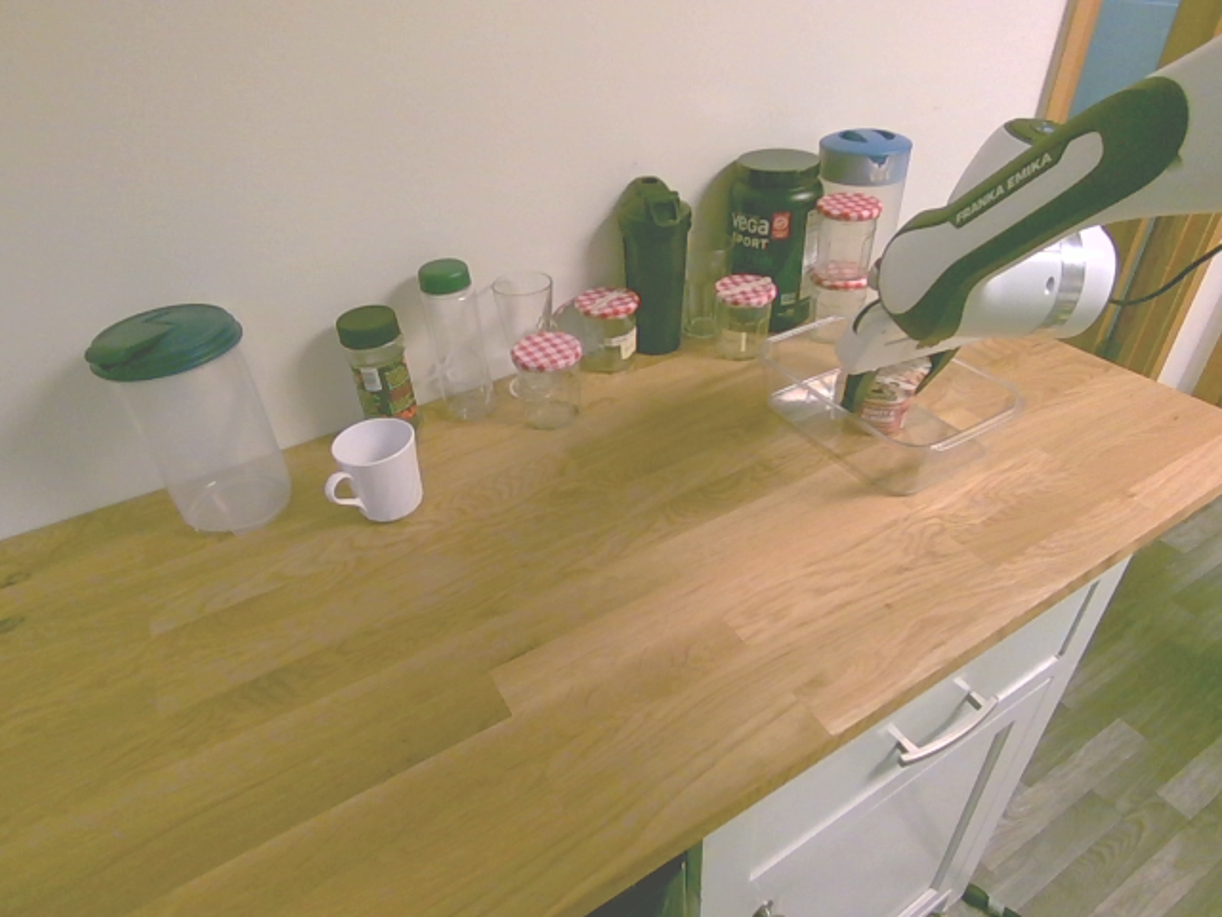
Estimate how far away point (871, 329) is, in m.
0.719
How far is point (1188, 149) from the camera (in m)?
0.400
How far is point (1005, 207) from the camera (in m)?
0.494
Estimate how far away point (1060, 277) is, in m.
0.564
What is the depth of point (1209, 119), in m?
0.392
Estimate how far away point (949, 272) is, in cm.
54.2
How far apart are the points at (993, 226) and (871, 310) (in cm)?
20.9
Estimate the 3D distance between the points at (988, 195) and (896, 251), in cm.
9.0
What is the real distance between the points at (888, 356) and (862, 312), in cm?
7.8
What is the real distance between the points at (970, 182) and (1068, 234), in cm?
18.3
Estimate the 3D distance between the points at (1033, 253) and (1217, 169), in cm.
10.7
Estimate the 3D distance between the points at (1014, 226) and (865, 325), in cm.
23.9
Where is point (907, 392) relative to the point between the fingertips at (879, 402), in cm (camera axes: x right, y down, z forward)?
3.5, -1.2, 0.5
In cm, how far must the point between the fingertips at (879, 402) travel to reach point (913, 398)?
4.0
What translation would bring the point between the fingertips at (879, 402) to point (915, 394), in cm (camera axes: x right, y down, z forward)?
4.0, -0.8, -0.7
